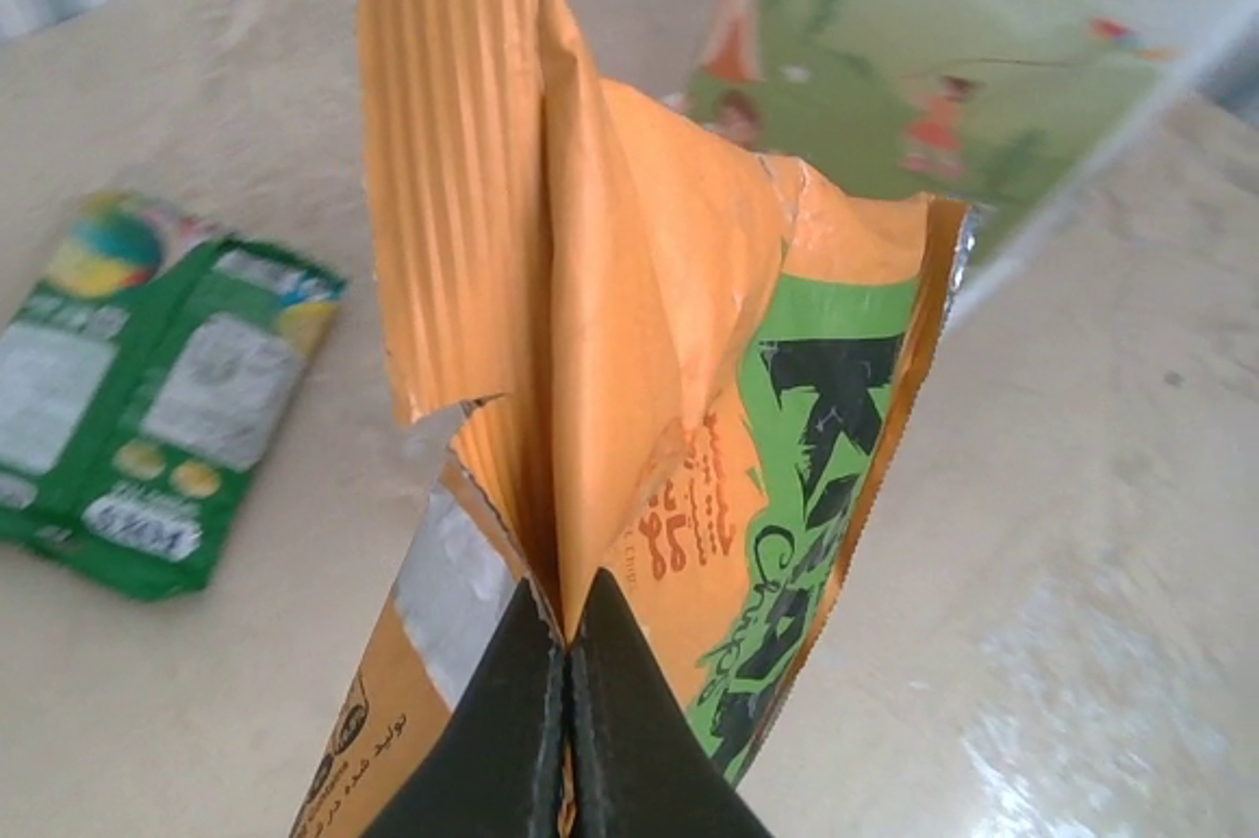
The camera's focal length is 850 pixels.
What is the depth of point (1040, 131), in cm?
31.6
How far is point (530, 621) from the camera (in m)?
0.077
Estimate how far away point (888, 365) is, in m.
0.175
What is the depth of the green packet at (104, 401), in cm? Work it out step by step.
Actual size ≈ 16.2 cm
Edges: (34, 550), (192, 217)
Size in pixels = √((192 - 34)² + (550 - 217)²) = 369 px
Depth = focal length × actual size / size in pixels = 850 × 16.2 / 369 = 37.3 cm
